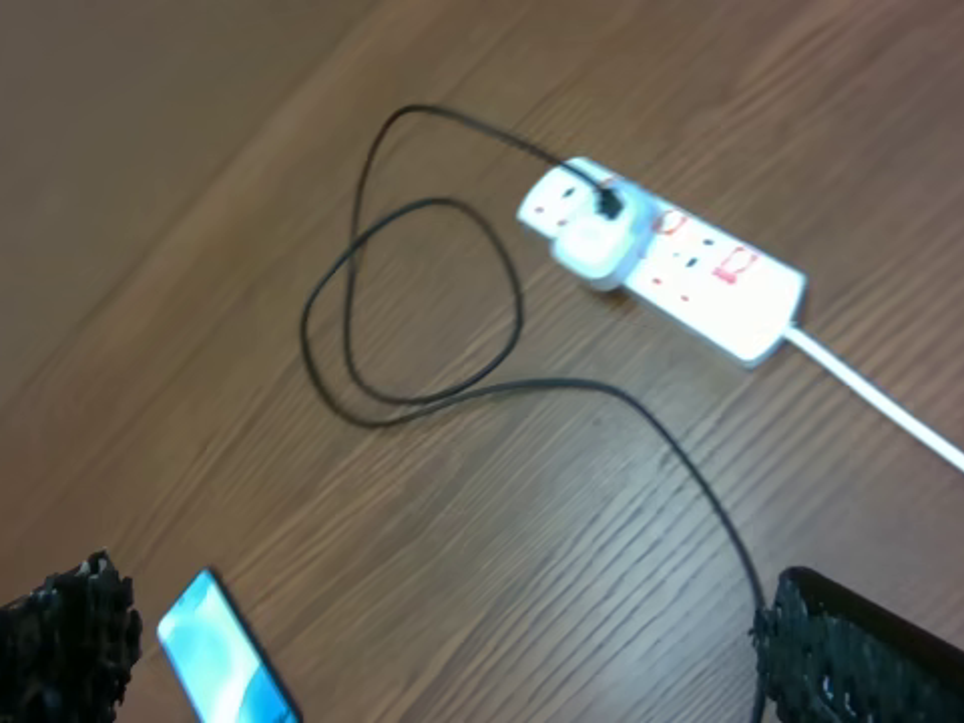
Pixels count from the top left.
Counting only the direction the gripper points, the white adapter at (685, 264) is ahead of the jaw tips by 13.7in.
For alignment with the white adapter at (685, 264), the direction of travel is right.
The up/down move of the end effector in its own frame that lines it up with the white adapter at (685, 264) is 2.0in down.
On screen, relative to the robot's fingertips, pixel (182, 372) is higher.
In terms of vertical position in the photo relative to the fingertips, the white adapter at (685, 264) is further up.
